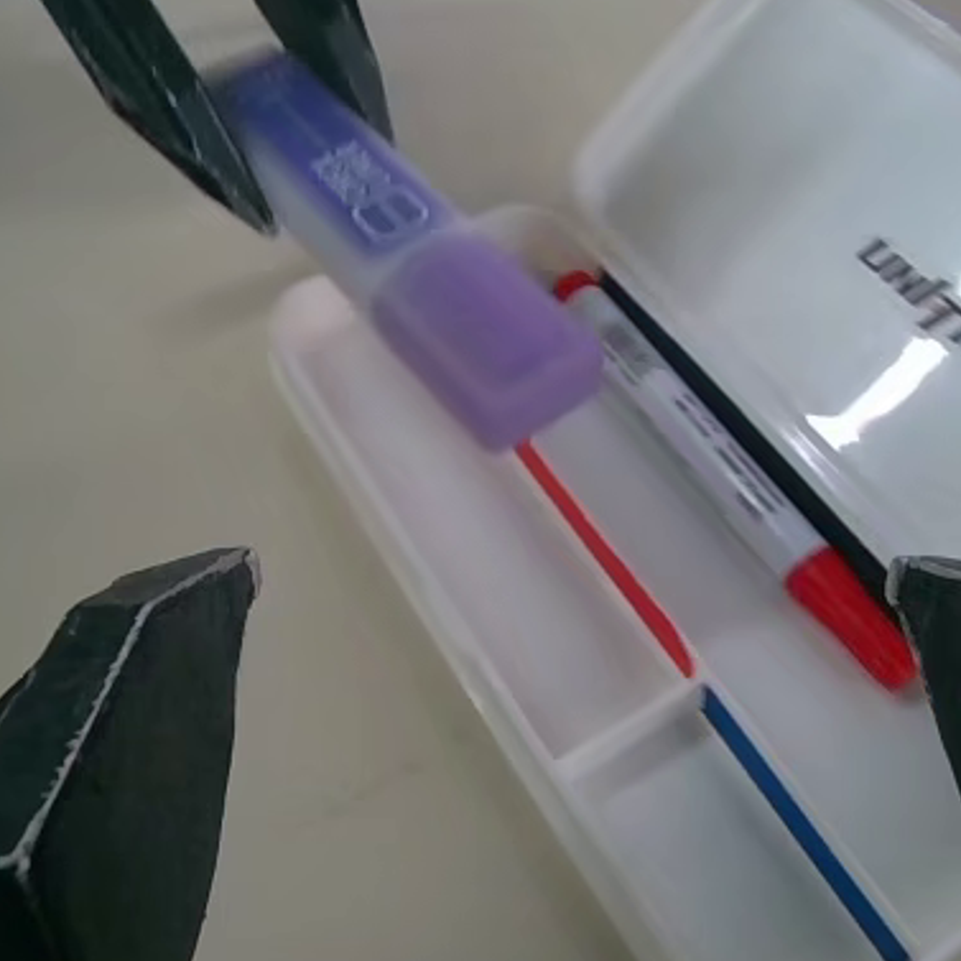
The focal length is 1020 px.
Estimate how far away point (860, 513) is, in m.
0.221
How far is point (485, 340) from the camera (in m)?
0.195
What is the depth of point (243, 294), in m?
0.271
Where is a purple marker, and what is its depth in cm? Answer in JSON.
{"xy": [447, 296], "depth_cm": 19.9}
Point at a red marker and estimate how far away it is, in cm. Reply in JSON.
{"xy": [758, 513], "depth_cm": 22.3}
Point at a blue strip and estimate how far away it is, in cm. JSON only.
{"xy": [763, 778], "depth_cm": 19.6}
